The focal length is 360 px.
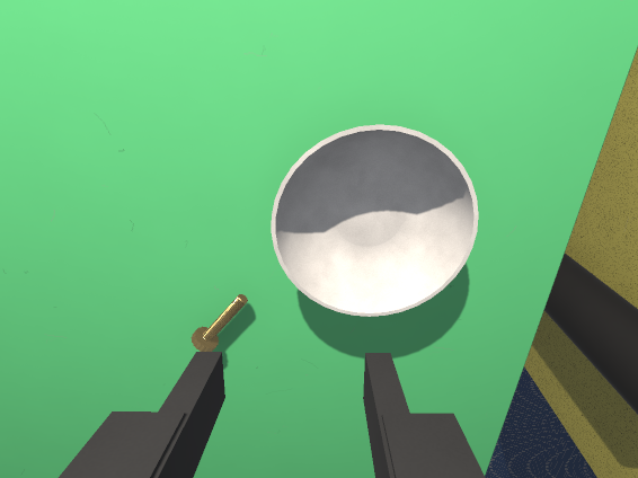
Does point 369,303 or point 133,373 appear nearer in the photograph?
point 369,303

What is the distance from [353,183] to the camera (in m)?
0.275

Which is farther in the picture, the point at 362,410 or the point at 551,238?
the point at 362,410

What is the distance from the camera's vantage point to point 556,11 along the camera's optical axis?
229 mm

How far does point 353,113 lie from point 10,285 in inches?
13.11

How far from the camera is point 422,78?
9.75 inches

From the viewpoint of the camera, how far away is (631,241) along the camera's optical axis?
1.599ft

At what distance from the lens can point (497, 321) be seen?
328mm

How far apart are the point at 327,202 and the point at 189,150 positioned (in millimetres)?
109

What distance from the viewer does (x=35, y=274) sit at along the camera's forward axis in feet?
1.057

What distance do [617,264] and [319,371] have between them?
1.526 ft

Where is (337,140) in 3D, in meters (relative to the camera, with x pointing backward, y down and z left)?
(-0.230, -0.062, -0.012)

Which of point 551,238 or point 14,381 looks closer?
point 551,238

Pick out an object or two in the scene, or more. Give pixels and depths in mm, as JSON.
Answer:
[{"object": "bowl", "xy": [374, 220], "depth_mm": 287}, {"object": "bolt", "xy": [207, 336], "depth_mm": 324}]

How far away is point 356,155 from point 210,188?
116 mm

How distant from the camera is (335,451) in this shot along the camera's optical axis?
0.409 m

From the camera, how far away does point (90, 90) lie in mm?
259

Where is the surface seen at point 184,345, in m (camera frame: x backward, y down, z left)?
(-0.350, 0.103, 0.130)
